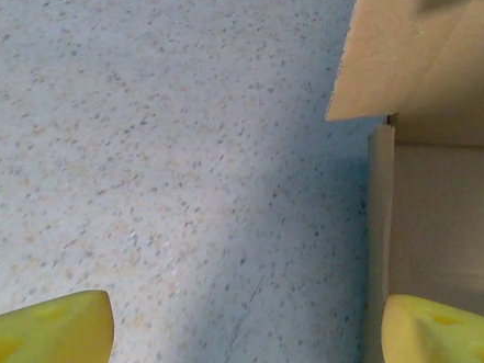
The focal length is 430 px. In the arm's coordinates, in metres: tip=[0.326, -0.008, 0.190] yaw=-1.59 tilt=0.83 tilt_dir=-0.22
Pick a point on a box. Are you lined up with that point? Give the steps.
Box: pixel (469, 46)
Going straight down, the gripper lands at: (185, 311)
Gap right in the image ≈ 0.102 m
Gap up in the image ≈ 0.106 m
Image right, in the arm's axes = (cos(yaw), sin(yaw)) = (cos(-1.59), sin(-1.59)) = (-0.019, -1.000)
Image up, in the arm's axes = (-sin(yaw), cos(yaw)) = (1.000, -0.019)
Move = gap right * image right + gap up * image up = 0.102 * (-0.019, -1.000) + 0.106 * (1.000, -0.019) = (0.104, -0.104) m
Target = tip + move = (0.326, -0.008) + (0.104, -0.104) = (0.430, -0.112) m
Distance to move = sqrt(0.104^2 + (-0.104)^2) = 0.147 m
Lined up (within 0.02 m)? 0.147 >= 0.02, so no
